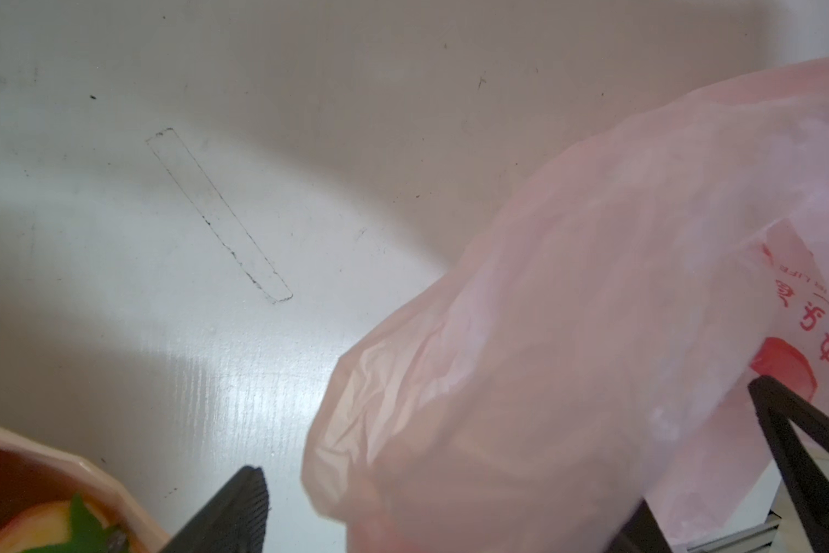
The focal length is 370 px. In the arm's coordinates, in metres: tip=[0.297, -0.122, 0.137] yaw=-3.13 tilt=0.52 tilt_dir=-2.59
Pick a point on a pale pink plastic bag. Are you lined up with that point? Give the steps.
Pale pink plastic bag: at (533, 467)
Where the gripper would land: (304, 336)
Offset right in the image ≈ 0.080 m
Offset up in the image ≈ -0.041 m
Image right, in the arm's axes = (cos(yaw), sin(yaw)) = (cos(-3.13), sin(-3.13)) = (-1.000, -0.012)
Image up, in the arm's axes = (-sin(yaw), cos(yaw)) = (0.012, -1.000)
Move = offset right × image right + offset up × image up = 0.080 × (-1.000, -0.012) + (-0.041) × (0.012, -1.000) = (-0.080, 0.040) m
Target = tip + move = (0.297, -0.122) + (-0.080, 0.040) = (0.217, -0.082) m
Distance to move = √((-0.080)² + 0.040²) = 0.089 m
Lined up (within 0.02 m)? 0.089 ≥ 0.02, so no
